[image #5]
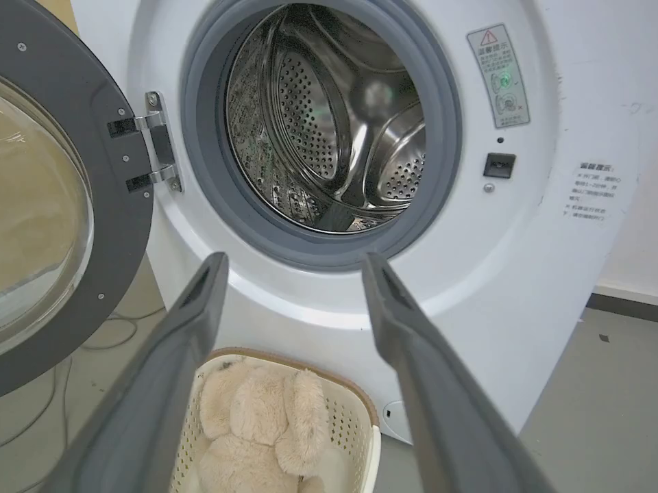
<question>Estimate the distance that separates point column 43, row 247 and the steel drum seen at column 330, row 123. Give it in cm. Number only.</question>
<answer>56.7</answer>
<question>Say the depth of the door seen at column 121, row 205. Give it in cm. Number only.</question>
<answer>41.7</answer>
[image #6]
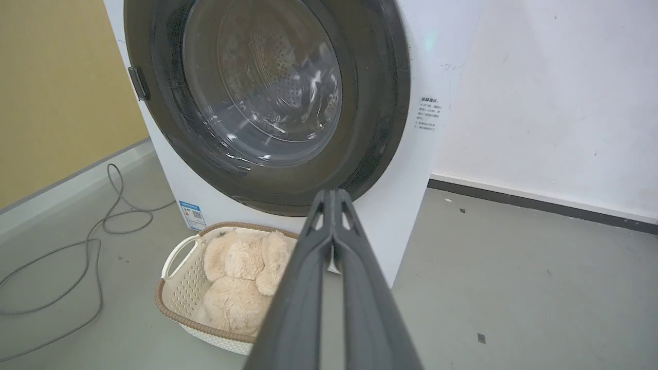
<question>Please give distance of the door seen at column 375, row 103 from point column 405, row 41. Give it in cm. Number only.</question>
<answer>7.8</answer>
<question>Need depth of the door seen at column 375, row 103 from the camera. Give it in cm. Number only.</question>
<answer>33.5</answer>
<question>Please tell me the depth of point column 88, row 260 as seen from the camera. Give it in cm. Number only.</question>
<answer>69.3</answer>
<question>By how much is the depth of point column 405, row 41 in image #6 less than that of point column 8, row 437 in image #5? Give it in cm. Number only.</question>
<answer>26.3</answer>
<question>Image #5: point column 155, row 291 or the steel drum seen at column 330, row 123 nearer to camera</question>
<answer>steel drum seen at column 330, row 123</answer>
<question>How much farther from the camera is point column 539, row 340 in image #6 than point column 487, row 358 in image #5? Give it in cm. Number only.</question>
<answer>15.1</answer>
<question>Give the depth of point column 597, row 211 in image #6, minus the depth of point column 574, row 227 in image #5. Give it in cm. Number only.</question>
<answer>54.7</answer>
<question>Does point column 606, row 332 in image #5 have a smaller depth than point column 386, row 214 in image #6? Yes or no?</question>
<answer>no</answer>
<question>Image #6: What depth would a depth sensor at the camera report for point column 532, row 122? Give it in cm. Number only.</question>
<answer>76.2</answer>
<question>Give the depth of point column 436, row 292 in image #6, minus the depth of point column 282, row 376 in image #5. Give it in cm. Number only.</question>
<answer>15.4</answer>
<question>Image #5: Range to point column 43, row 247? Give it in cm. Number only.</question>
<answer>35.2</answer>
